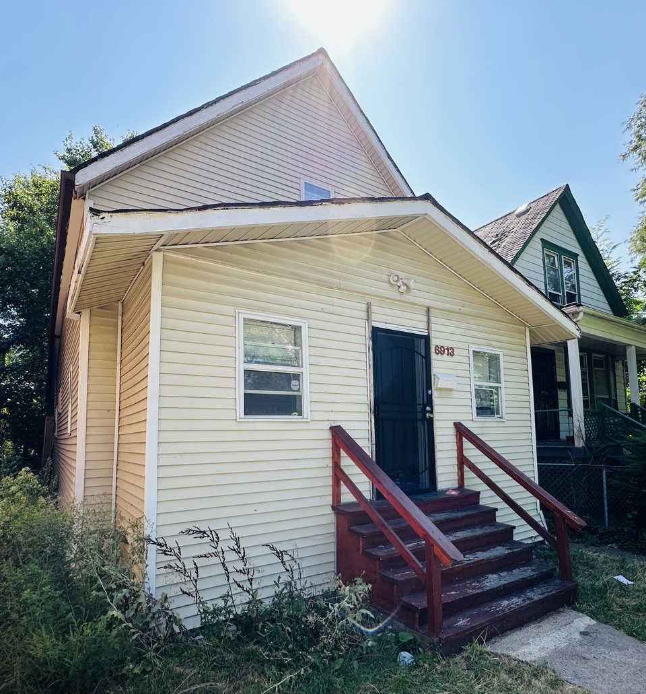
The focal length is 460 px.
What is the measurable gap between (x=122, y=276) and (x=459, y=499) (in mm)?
4652

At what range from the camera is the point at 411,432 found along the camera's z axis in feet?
19.4

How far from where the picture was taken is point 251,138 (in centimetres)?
742

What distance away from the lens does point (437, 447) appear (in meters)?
5.88

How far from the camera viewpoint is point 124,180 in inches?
242

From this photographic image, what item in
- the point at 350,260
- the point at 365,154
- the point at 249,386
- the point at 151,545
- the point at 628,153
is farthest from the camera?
the point at 628,153

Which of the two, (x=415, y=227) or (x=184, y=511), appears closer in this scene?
(x=184, y=511)

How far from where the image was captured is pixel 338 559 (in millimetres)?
4652

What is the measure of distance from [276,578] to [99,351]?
380cm

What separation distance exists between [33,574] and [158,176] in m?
5.14

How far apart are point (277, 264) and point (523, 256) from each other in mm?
8743

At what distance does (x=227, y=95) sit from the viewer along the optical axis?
6.86 meters

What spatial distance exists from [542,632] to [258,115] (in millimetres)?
7816

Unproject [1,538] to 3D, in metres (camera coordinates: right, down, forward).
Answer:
(-2.89, 1.72, 4.11)

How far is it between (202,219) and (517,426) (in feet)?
18.6

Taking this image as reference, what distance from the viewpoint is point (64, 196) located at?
228 inches

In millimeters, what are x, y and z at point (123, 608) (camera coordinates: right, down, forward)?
(-1473, 1929, 3364)

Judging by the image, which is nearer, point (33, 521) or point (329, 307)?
point (33, 521)

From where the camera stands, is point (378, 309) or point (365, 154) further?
point (365, 154)

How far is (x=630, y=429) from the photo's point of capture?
28.8 feet

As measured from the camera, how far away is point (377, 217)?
193 inches

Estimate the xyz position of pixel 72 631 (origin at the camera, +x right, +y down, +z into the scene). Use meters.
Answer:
(-1.64, 1.86, 2.99)

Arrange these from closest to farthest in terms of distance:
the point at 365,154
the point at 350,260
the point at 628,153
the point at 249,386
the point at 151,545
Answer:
1. the point at 151,545
2. the point at 249,386
3. the point at 350,260
4. the point at 365,154
5. the point at 628,153
